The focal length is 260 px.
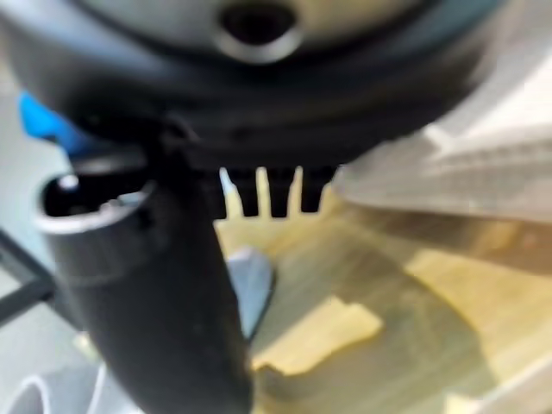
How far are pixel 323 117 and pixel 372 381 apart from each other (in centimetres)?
7.8

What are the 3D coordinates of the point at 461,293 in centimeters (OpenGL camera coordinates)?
(5.5, -2.3, -7.7)

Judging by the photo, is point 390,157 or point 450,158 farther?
point 390,157

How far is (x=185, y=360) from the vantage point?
6.1cm

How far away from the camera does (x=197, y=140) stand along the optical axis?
0.054 meters

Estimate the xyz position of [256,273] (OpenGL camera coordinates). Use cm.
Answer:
(-1.3, -3.9, -17.7)

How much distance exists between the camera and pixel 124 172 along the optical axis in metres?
0.053

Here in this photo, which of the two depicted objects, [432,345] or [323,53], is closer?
[323,53]

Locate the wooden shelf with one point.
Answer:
(370,285)

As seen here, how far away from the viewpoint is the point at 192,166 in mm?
60

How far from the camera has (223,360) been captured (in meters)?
0.068

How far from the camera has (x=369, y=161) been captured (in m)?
0.124

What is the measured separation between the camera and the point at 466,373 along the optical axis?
6.3 centimetres

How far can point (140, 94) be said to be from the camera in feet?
0.146

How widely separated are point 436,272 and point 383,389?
0.041m

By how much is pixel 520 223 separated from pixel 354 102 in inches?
2.71

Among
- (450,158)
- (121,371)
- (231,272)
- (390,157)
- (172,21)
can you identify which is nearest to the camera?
(172,21)

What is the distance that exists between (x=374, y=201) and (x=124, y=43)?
0.373 ft
